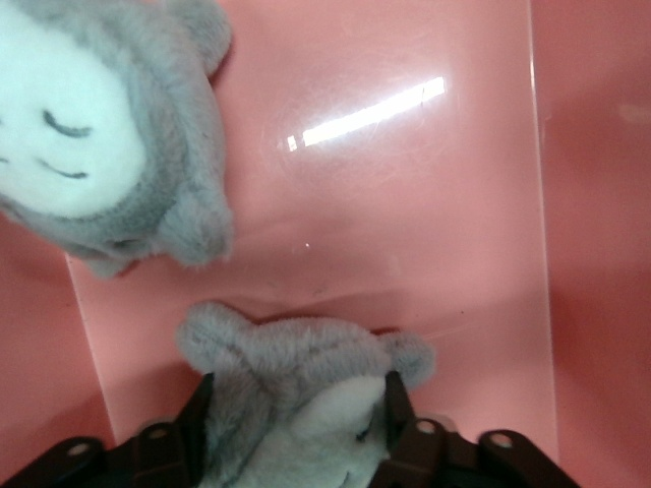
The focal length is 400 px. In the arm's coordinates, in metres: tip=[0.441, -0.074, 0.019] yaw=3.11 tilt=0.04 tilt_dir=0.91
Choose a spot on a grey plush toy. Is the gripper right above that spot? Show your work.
Grey plush toy: pixel (305, 391)
Going straight down, the gripper lands at: (301, 388)
Offset right in the image ≈ 0.004 m
Offset up in the image ≈ 0.011 m
Image right, in the arm's axes = (cos(yaw), sin(yaw)) = (cos(3.11), sin(3.11)) = (-1.000, 0.032)
Image up, in the arm's axes = (-sin(yaw), cos(yaw)) = (-0.032, -1.000)
Move = offset right × image right + offset up × image up = 0.004 × (-1.000, 0.032) + 0.011 × (-0.032, -1.000) = (-0.004, -0.011) m
Target = tip + move = (0.441, -0.074) + (-0.004, -0.011) = (0.437, -0.085) m
Length of the move = √((-0.004)² + (-0.011)²) = 0.012 m
Lined up (within 0.02 m)? 0.012 < 0.02, so yes
